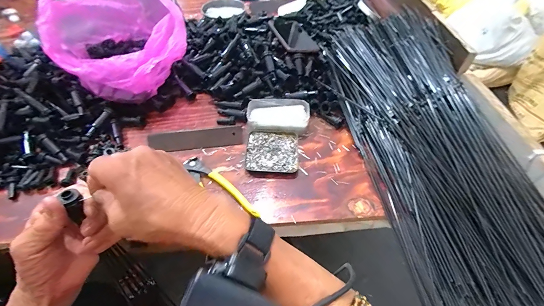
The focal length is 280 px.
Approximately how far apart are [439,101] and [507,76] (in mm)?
1509

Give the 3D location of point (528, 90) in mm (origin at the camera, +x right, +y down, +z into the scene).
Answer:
(1326, -323, 1422)

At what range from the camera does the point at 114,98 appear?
535 mm

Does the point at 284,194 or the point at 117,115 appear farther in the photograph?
the point at 117,115

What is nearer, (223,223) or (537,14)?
(223,223)

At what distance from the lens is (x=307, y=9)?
764 mm

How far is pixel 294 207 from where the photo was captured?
44.8 centimetres

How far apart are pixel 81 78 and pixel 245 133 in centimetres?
31.2

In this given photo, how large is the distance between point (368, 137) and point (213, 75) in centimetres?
35.0

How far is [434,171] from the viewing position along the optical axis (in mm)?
437

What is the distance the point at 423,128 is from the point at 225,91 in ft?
1.247

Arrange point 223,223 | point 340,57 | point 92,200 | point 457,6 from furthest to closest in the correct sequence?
point 457,6 → point 340,57 → point 92,200 → point 223,223

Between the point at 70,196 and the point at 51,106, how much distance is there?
366mm

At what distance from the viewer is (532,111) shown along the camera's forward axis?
1.398 meters

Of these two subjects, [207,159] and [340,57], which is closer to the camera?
[207,159]

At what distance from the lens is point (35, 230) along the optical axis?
0.245 m

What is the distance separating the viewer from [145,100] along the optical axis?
56.5 cm

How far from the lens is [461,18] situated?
150.3 centimetres

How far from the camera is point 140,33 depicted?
663 millimetres

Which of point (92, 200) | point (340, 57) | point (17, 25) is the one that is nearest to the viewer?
point (92, 200)

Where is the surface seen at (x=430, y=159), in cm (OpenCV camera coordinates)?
(25.6, 1.0, 44.6)

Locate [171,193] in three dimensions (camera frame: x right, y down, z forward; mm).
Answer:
(-81, 33, 223)

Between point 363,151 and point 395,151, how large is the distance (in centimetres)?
5.4
